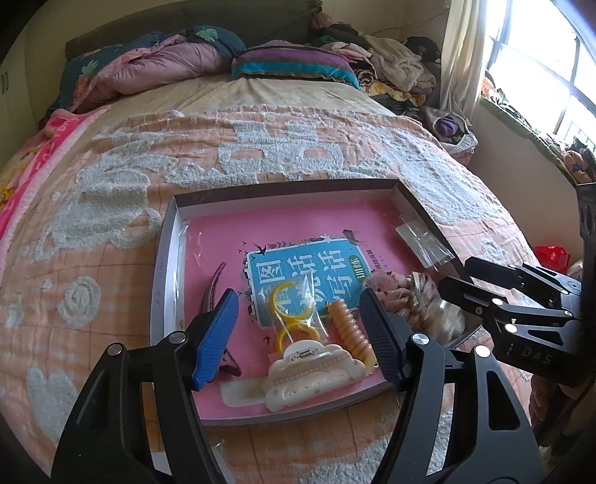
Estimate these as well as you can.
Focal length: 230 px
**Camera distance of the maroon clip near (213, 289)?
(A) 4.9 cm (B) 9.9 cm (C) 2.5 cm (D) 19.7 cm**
(D) 19.7 cm

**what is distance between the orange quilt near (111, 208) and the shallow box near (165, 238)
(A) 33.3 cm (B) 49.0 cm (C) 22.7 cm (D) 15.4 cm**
(D) 15.4 cm

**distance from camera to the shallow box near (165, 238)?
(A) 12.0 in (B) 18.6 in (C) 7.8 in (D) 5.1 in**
(C) 7.8 in

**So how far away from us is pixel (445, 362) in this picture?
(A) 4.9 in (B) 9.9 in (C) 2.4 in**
(C) 2.4 in

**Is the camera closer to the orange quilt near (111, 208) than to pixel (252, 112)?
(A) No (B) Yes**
(B) Yes

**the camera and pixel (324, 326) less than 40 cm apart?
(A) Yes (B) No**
(A) Yes

